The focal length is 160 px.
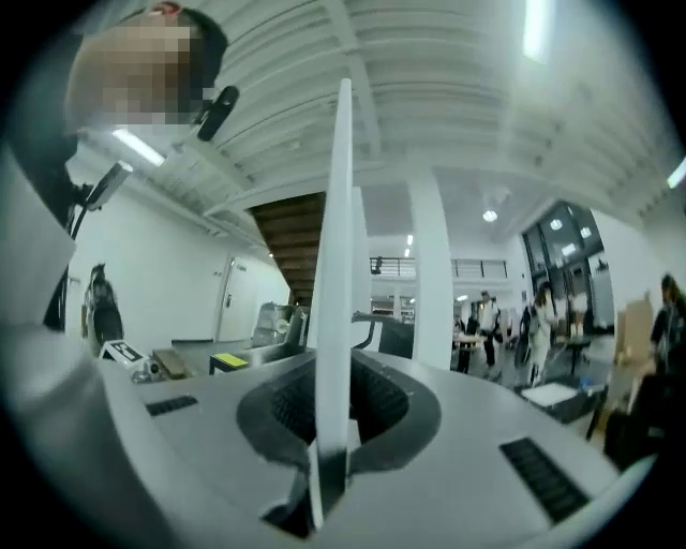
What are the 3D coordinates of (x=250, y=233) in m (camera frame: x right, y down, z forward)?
(-1.892, -0.815, 3.053)

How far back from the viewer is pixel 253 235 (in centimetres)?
312.7

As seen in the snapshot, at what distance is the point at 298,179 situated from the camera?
5.352ft

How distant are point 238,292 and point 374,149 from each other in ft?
13.083

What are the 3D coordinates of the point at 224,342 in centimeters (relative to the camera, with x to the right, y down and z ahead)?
(-281.0, 168.8, 321.6)

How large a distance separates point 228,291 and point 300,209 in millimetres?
2657

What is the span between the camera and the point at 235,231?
2836 millimetres

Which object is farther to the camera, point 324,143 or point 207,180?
point 207,180

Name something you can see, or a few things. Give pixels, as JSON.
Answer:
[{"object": "shelf", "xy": [338, 267]}]

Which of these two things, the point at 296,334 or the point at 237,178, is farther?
the point at 237,178

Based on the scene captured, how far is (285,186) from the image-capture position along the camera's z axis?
1709mm

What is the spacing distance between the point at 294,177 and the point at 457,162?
1705 millimetres

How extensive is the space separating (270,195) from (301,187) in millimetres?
476

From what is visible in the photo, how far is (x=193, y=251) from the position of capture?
2.463 m

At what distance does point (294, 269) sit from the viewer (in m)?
3.042

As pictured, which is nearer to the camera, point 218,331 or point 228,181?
point 228,181

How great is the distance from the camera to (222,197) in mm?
2180

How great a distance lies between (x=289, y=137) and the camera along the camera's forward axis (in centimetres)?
131.9
